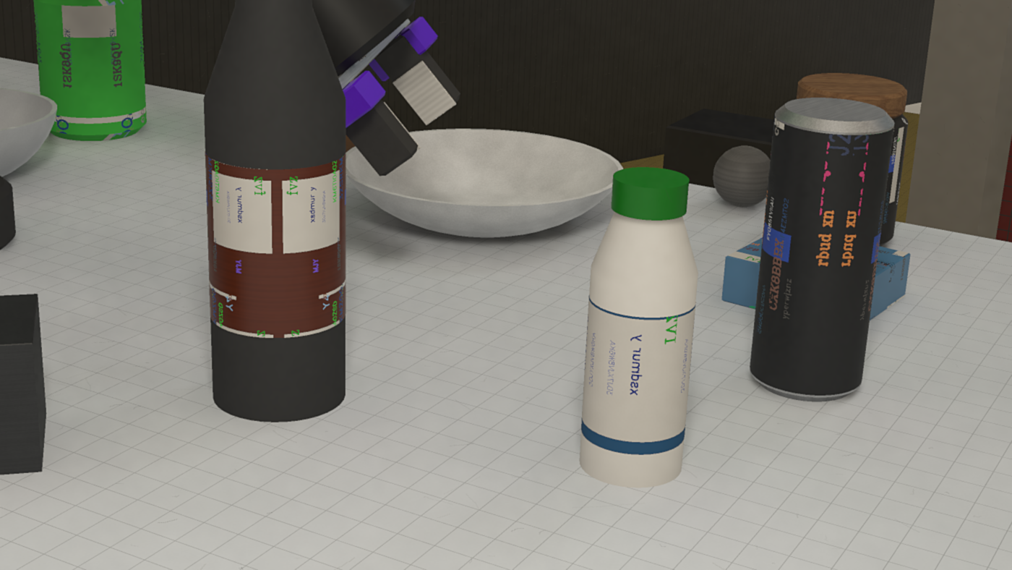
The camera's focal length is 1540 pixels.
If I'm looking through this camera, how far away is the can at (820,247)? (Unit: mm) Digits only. 687
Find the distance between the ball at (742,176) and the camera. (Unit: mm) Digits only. 983
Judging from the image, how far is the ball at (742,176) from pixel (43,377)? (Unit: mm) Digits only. 488
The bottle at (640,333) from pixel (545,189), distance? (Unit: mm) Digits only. 402
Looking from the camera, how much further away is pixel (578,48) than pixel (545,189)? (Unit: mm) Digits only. 3323
